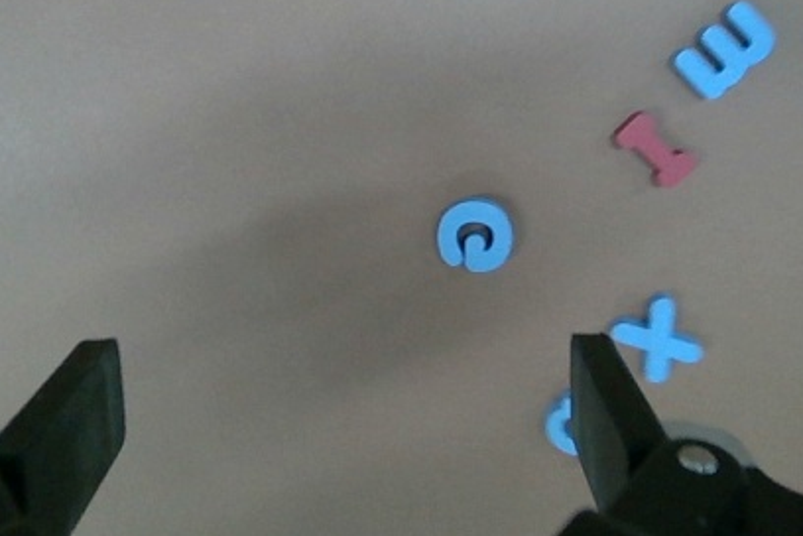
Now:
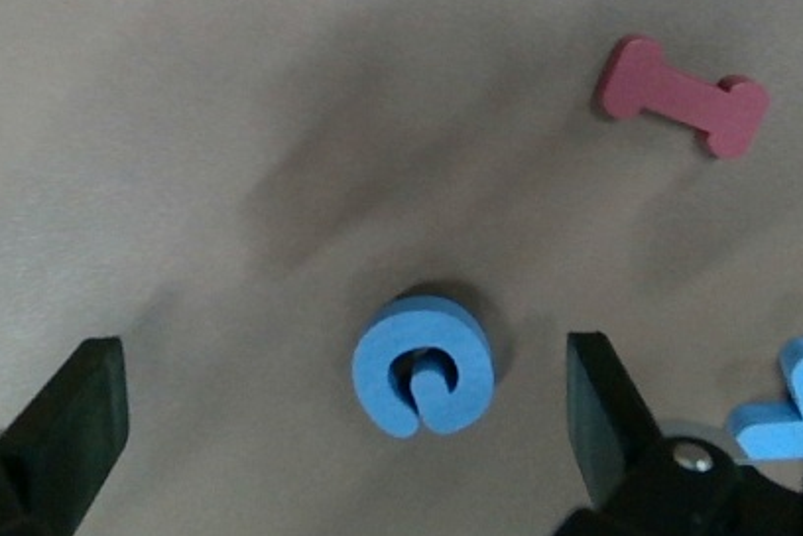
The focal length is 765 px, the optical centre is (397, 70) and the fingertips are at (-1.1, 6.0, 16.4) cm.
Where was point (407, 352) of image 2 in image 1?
[470, 223]
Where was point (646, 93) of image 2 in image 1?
[638, 141]
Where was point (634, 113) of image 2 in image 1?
[629, 148]
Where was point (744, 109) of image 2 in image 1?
[681, 167]
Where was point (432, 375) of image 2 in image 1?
[478, 238]
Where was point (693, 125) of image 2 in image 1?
[654, 165]
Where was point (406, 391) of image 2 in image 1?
[462, 243]
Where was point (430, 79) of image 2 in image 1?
[538, 93]
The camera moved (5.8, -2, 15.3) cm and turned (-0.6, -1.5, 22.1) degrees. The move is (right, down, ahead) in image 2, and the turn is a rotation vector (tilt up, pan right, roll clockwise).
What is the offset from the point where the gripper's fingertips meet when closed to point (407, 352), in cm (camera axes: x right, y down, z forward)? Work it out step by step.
Match in image 1: (470, 223)
Lens distortion: small
Without the rotation = (470, 223) rotated by (0.6, 1.5, -22.1) degrees = (540, 173)
Shift in y = 173 − 352 = -179 px
Pixels from centre = 173 − 70 = 103 px
Depth = (focal length × move down − pixels from centre × move ahead) ÷ shift = (765 × (-2) − 103 × 15.3) ÷ (-179) = (-1530 − 1575.9) ÷ (-179) = -3105.9 ÷ (-179) = 17.4 cm
Right of the camera = (x − centre x) × depth ÷ focal length = (407 − 397) × 17.4 ÷ 765 = 0.2 cm
Down from the camera = (y − centre y) × depth ÷ focal length = (352 − 70) × 17.4 ÷ 765 = 6.4 cm
From the fingertips = (right, down, depth) − fingertips = (0.2, 6.4, 17.4) − (-1.1, 6.0, 16.4) = (1.3, 0.4, 1.0) cm
Between the fingers? maybe
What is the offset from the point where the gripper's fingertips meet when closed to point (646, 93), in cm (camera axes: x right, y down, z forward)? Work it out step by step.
Match in image 1: (638, 141)
Lens distortion: small
Without the rotation = (638, 141) rotated by (0.6, 1.5, -22.1) degrees = (667, 33)
Shift in y = 33 − 93 = -60 px
Pixels from centre = 33 − 70 = -37 px
Depth = (focal length × move down − pixels from centre × move ahead) ÷ shift = (765 × (-2) − (-37) × 15.3) ÷ (-60) = (-1530 − (-566.1)) ÷ (-60) = -963.9 ÷ (-60) = 16.1 cm
Right of the camera = (x − centre x) × depth ÷ focal length = (646 − 397) × 16.1 ÷ 765 = 5.2 cm
Down from the camera = (y − centre y) × depth ÷ focal length = (93 − 70) × 16.1 ÷ 765 = 0.5 cm
From the fingertips = (right, down, depth) − fingertips = (5.2, 0.5, 16.1) − (-1.1, 6.0, 16.4) = (6.3, -5.5, -0.3) cm
Between the fingers? no
